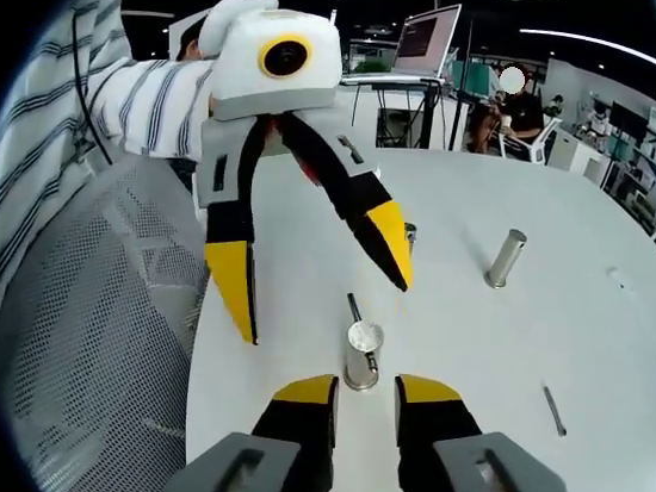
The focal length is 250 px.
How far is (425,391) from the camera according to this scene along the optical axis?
8.4 centimetres

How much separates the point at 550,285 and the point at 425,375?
207 millimetres

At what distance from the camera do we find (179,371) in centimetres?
20.0

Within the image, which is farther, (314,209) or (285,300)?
(314,209)

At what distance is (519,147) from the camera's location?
1.506 metres

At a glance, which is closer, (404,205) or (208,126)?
(208,126)

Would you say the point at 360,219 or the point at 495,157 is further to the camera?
the point at 495,157

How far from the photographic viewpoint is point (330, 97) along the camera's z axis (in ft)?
0.457

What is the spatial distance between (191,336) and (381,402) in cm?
20.4

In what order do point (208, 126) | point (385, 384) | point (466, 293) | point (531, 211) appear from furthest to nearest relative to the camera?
point (531, 211)
point (466, 293)
point (385, 384)
point (208, 126)

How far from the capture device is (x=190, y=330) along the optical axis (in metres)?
0.234

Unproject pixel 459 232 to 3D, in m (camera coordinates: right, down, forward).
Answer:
(0.167, -0.019, 0.291)

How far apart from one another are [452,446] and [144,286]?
0.275 m

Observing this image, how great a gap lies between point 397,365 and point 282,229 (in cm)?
20.9

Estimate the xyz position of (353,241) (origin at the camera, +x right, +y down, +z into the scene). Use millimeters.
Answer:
(29, -6, 285)

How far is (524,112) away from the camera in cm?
136.2

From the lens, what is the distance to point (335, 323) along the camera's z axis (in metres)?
0.204

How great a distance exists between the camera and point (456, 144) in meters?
1.835

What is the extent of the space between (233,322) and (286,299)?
0.179ft

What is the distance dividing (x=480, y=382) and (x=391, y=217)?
147 mm

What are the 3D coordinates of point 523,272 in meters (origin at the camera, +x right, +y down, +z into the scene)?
(0.228, 0.027, 0.232)

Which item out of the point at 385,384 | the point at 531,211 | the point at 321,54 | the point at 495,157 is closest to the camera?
the point at 321,54

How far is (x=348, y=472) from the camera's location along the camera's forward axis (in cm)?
11.1
